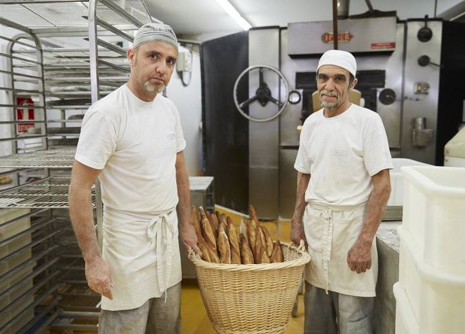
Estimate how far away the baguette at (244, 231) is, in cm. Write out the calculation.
Opposite edges: (246, 219), (247, 242)
Physical size ≈ 12.9 cm
Size in pixels = √((247 − 246)² + (242 − 219)²) = 23 px
Focal length ≈ 370 px
Distance from the camera = focal length × physical size ÷ size in pixels = 370 × 12.9 ÷ 23 = 207.5 cm
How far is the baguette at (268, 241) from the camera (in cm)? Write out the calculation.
Opposite edges: (262, 225), (270, 256)
Physical size ≈ 16.5 cm
Size in pixels = √((270 − 262)² + (256 − 225)²) = 32 px
Distance from the camera = focal length × physical size ÷ size in pixels = 370 × 16.5 ÷ 32 = 190.8 cm
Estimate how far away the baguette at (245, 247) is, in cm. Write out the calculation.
Opposite edges: (242, 233), (245, 264)
Physical size ≈ 15.5 cm
Size in pixels = √((245 − 242)² + (264 − 233)²) = 31 px
Distance from the camera = focal length × physical size ÷ size in pixels = 370 × 15.5 ÷ 31 = 185.0 cm
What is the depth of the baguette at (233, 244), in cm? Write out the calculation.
Opposite edges: (230, 220), (236, 264)
Physical size ≈ 22.9 cm
Size in pixels = √((236 − 230)² + (264 − 220)²) = 44 px
Distance from the camera = focal length × physical size ÷ size in pixels = 370 × 22.9 ÷ 44 = 192.6 cm
